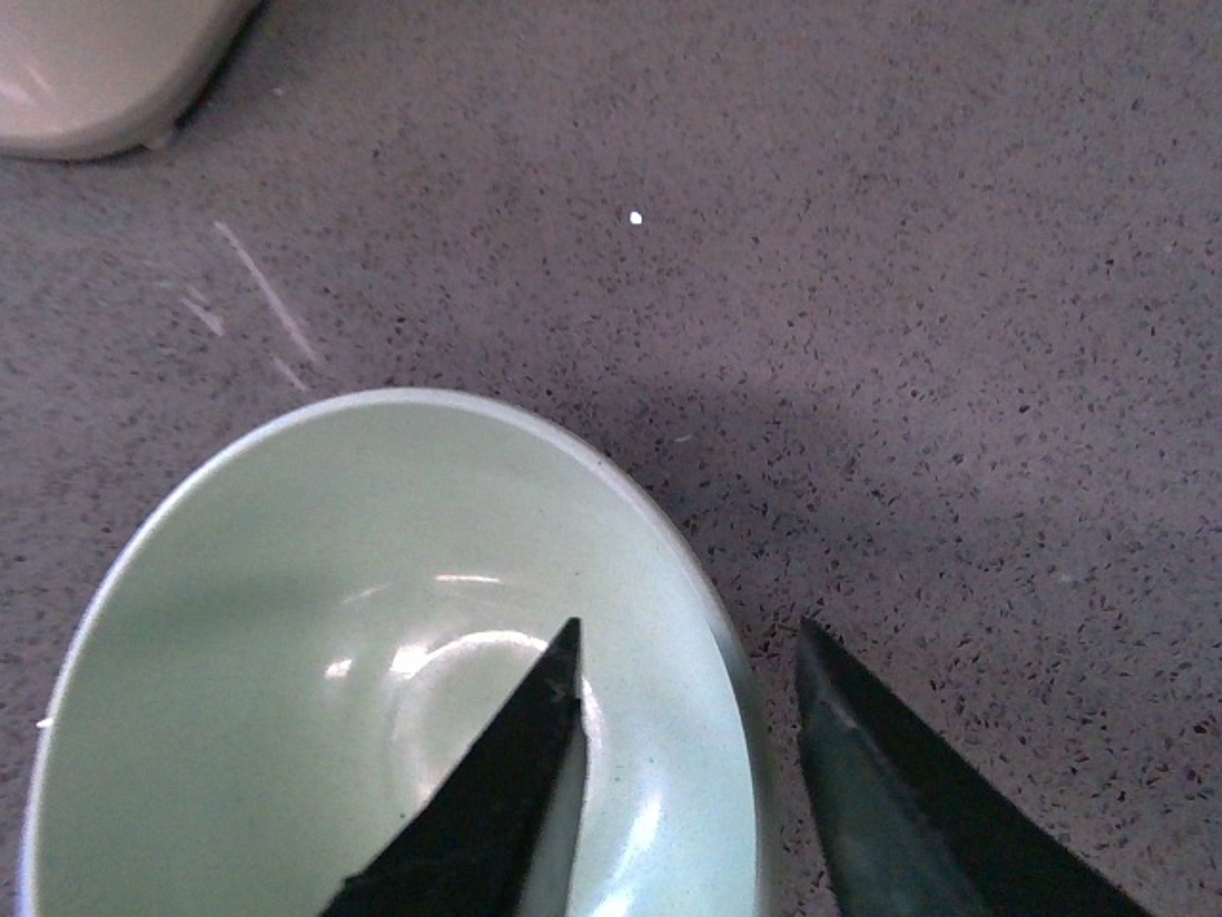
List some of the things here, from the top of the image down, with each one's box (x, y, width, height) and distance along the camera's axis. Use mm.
white plastic object: [0, 0, 258, 159]; 214 mm
pale green cup: [19, 390, 760, 527]; 156 mm

